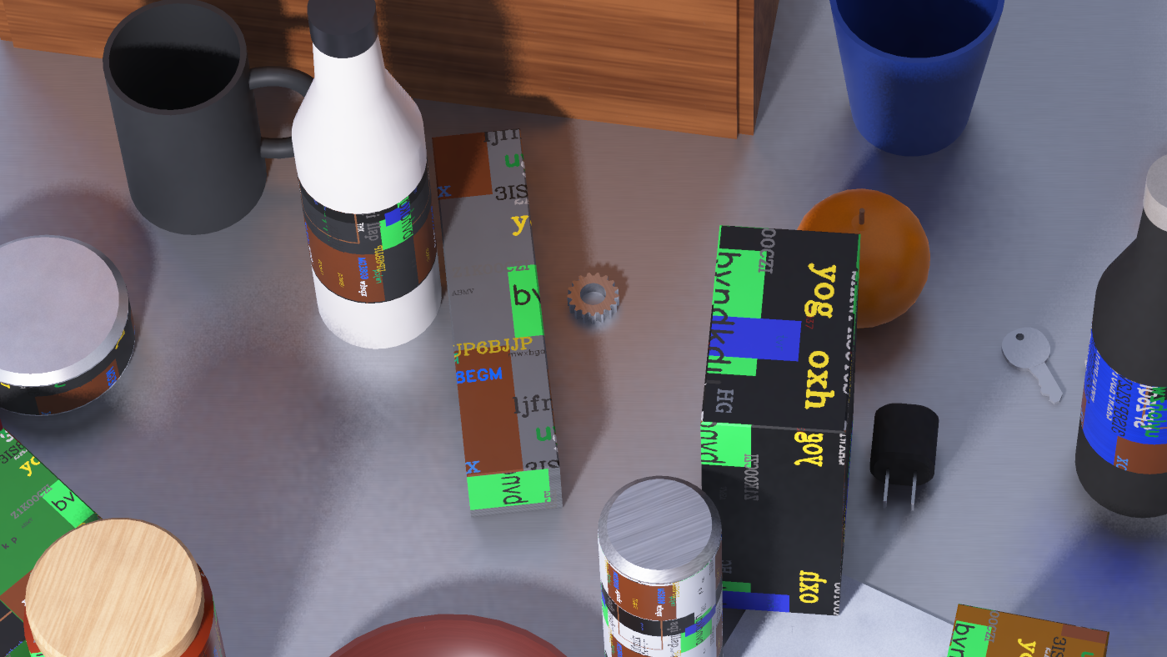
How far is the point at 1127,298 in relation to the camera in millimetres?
1858

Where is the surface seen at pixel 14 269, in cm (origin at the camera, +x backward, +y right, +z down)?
(-203.5, -27.0, -2.8)

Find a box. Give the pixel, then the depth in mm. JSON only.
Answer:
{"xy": [781, 413], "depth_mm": 1827}

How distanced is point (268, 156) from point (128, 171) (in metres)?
0.07

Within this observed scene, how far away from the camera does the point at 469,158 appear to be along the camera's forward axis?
2.06 meters

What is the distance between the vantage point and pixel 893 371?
203.0cm

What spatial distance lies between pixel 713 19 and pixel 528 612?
0.968ft

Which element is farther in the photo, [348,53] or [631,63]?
[631,63]

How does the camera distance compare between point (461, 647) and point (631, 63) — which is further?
point (631, 63)

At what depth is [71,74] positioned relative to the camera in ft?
7.02

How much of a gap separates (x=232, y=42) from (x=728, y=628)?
368mm

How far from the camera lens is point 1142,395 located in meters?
1.89

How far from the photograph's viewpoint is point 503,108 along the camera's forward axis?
2118 mm

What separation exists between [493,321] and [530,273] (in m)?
0.03

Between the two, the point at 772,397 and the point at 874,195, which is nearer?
the point at 772,397

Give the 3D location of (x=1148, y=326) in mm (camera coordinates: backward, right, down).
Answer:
(-1858, 245, -1)

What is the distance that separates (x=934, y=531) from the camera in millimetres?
1983

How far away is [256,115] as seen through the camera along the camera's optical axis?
2058 mm

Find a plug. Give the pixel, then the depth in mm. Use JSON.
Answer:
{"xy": [904, 446], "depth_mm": 1975}
